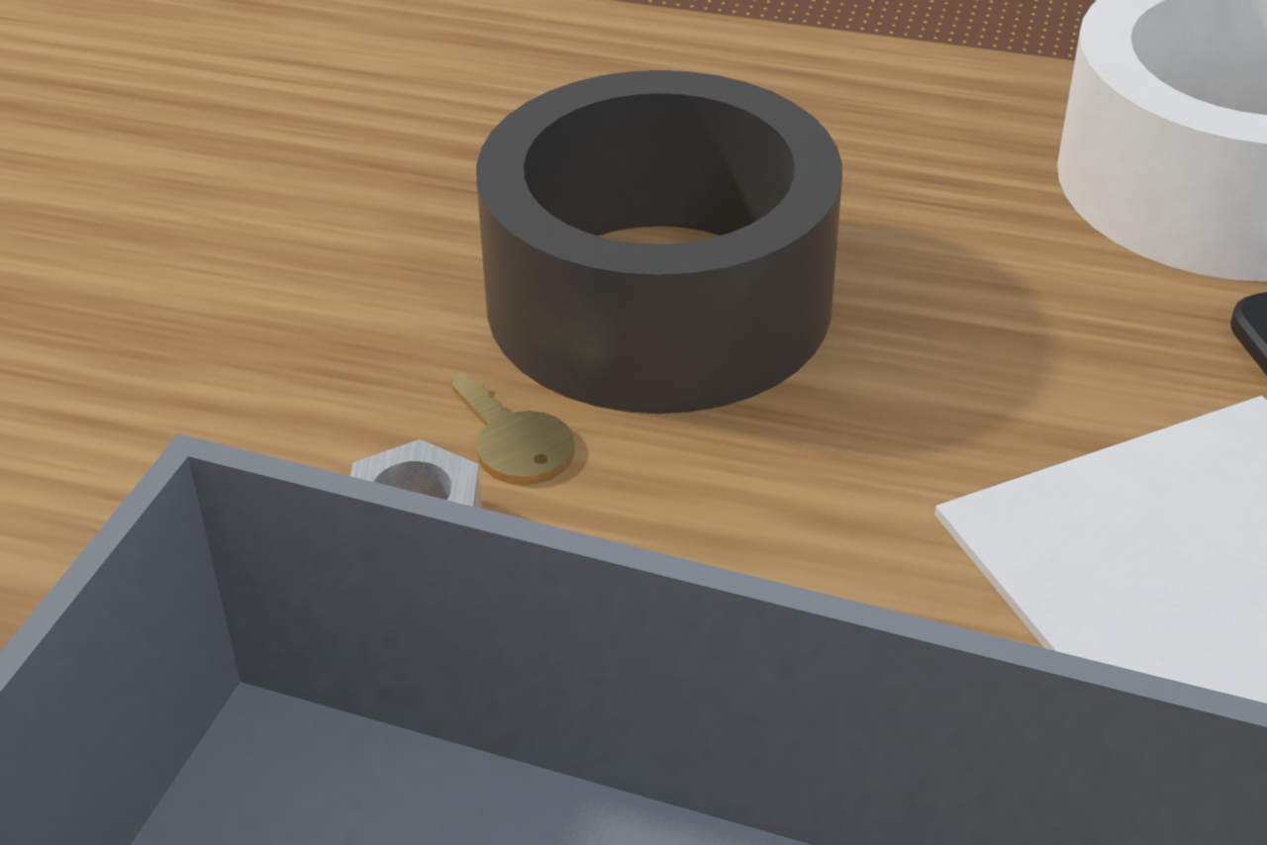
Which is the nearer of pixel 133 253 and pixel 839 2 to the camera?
pixel 133 253

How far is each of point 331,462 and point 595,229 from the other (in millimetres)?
124

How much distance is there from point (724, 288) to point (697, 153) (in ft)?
0.281

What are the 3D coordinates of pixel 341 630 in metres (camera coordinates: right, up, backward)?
(-0.064, -0.046, -0.402)

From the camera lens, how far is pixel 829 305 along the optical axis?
52.6cm

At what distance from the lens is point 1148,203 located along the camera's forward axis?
21.47 inches

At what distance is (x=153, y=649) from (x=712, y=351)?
0.576 feet

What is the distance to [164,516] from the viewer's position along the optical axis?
378 mm

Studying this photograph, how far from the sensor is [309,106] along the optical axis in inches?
24.66

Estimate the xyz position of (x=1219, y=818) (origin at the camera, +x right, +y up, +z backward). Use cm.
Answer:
(11.1, -7.5, -34.4)

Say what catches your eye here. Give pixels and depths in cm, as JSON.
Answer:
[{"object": "tile", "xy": [1139, 551], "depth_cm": 45.8}, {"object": "key", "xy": [516, 438], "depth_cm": 49.2}]

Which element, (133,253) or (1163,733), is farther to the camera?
(133,253)

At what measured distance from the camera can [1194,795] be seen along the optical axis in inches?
13.49

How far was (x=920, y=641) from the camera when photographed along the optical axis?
34.2 centimetres

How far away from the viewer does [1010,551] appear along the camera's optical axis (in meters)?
0.459

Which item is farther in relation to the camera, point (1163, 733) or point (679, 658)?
point (679, 658)

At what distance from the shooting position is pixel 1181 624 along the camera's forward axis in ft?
1.442

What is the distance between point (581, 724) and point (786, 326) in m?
0.151
